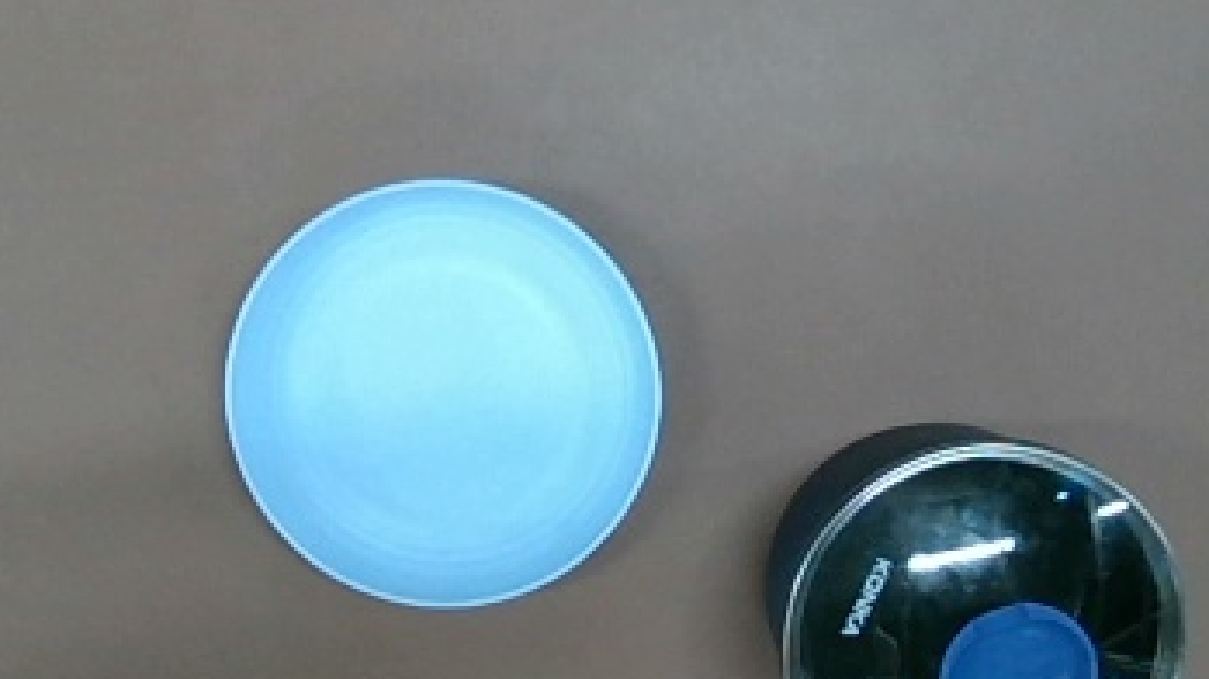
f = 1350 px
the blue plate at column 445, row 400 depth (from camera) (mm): 633
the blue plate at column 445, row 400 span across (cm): 19.9
